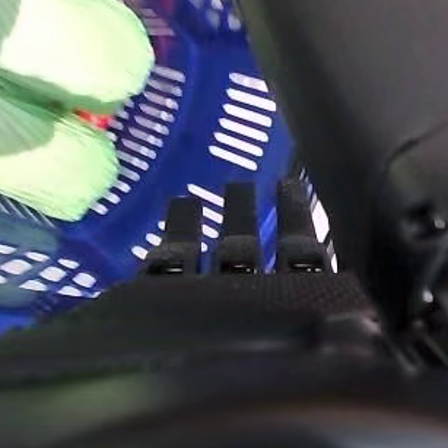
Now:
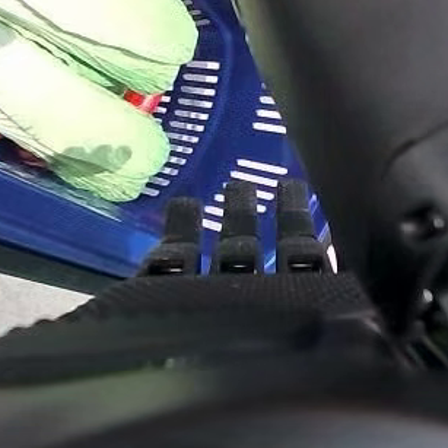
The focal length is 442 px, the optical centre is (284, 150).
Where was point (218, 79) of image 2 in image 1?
[182, 92]
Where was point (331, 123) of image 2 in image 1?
on the gripper
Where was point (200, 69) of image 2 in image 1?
[165, 79]
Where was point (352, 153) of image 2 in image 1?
on the gripper
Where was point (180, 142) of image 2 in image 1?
[133, 158]
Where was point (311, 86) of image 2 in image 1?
on the gripper
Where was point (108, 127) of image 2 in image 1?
[46, 154]
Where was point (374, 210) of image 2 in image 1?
on the gripper
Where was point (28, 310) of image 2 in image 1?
out of view
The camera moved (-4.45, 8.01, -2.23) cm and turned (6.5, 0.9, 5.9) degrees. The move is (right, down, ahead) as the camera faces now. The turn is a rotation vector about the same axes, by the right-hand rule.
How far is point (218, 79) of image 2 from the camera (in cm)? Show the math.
Match in image 1: (182, 92)
Lens distortion: small
Without the rotation = (182, 92) rotated by (-6.5, -0.9, -5.9) degrees = (173, 153)
Parallax in y = 153 - 79 = 74 px
Pixels from centre = 153 - 150 = 3 px
Depth = (focal length * move down - pixels from centre * move ahead) / parallax = (442 * 8.01 - 3 * (-2.23)) / 74 = (3540.42 - (-6.69)) / 74 = 3547.11 / 74 = 47.9 cm
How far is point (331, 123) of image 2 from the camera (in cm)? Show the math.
Match in image 1: it moves with the camera, so can't triangulate
Depth ~ 6.4 cm
